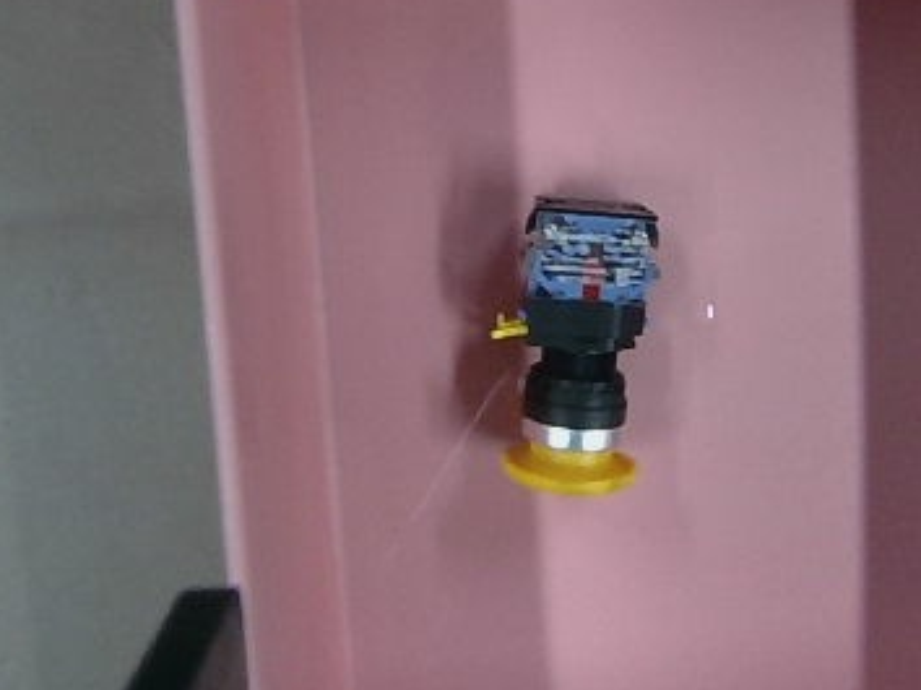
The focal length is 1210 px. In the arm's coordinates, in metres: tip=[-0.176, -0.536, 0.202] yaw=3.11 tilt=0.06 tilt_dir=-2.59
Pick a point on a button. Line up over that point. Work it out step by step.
Button: at (581, 342)
Going straight down, the gripper lands at: (532, 341)
Error right in the image ≈ 0.014 m
Error up in the image ≈ -0.001 m
Image right, in the arm's axes = (cos(yaw), sin(yaw)) = (cos(3.11), sin(3.11)) = (-1.000, 0.032)
Image up, in the arm's axes = (-sin(yaw), cos(yaw)) = (-0.032, -1.000)
Move = error right × image right + error up × image up = 0.014 × (-1.000, 0.032) + (-0.001) × (-0.032, -1.000) = (-0.014, 0.001) m
Target = tip + move = (-0.176, -0.536) + (-0.014, 0.001) = (-0.190, -0.535) m
Distance to move = √((-0.014)² + 0.001²) = 0.014 m
Lined up to begin with (within 0.02 m)? 0.014 < 0.02, so yes
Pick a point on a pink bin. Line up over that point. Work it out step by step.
Pink bin: at (253, 331)
Going straight down, the gripper lands at: (532, 341)
Error right in the image ≈ -0.064 m
Error up in the image ≈ 0.014 m
Image right, in the arm's axes = (cos(yaw), sin(yaw)) = (cos(3.11), sin(3.11)) = (-1.000, 0.032)
Image up, in the arm's axes = (-sin(yaw), cos(yaw)) = (-0.032, -1.000)
Move = error right × image right + error up × image up = -0.064 × (-1.000, 0.032) + 0.014 × (-0.032, -1.000) = (0.064, -0.016) m
Target = tip + move = (-0.176, -0.536) + (0.064, -0.016) = (-0.112, -0.552) m
Distance to move = √(0.064² + (-0.016)²) = 0.066 m
Lined up to begin with (within 0.02 m)? 0.066 ≥ 0.02, so no
